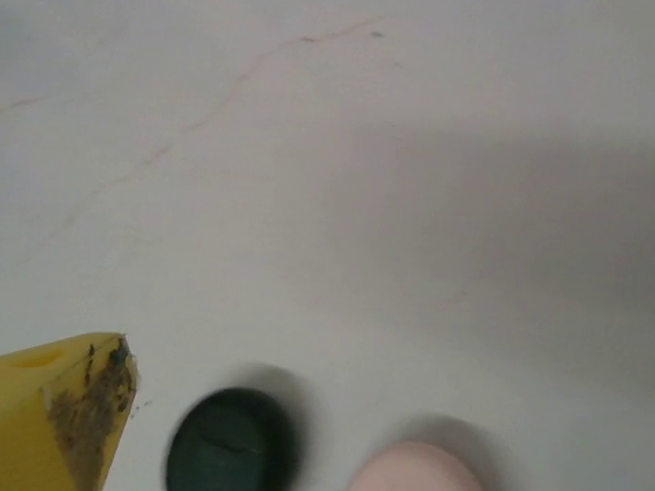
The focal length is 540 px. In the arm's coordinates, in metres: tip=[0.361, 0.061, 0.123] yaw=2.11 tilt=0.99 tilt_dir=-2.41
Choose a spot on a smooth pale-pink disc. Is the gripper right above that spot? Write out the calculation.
Smooth pale-pink disc: at (416, 472)
Where the gripper would land: (486, 411)
Gap right in the image ≈ -0.020 m
Gap up in the image ≈ -0.018 m
Image right, in the arm's axes = (cos(yaw), sin(yaw)) = (cos(2.11), sin(2.11)) = (-0.513, 0.858)
Image up, in the arm's axes = (-sin(yaw), cos(yaw)) = (-0.858, -0.513)
Move = gap right * image right + gap up * image up = -0.020 * (-0.513, 0.858) + (-0.018) * (-0.858, -0.513) = (0.026, -0.008) m
New position = tip + move = (0.361, 0.061) + (0.026, -0.008) = (0.387, 0.053) m
Length of the move = sqrt(0.026^2 + (-0.008)^2) = 0.027 m
Lined up (within 0.02 m)? 0.027 >= 0.02, so no
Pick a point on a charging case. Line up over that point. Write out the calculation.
Charging case: at (230, 444)
Where the gripper would land: (486, 411)
Gap right in the image ≈ -0.087 m
Gap up in the image ≈ -0.011 m
Image right, in the arm's axes = (cos(yaw), sin(yaw)) = (cos(2.11), sin(2.11)) = (-0.513, 0.858)
Image up, in the arm's axes = (-sin(yaw), cos(yaw)) = (-0.858, -0.513)
Move = gap right * image right + gap up * image up = -0.087 * (-0.513, 0.858) + (-0.011) * (-0.858, -0.513) = (0.054, -0.069) m
New position = tip + move = (0.361, 0.061) + (0.054, -0.069) = (0.415, -0.008) m
Length of the move = sqrt(0.054^2 + (-0.069)^2) = 0.088 m
Lined up to begin with (within 0.02 m)? 0.088 >= 0.02, so no
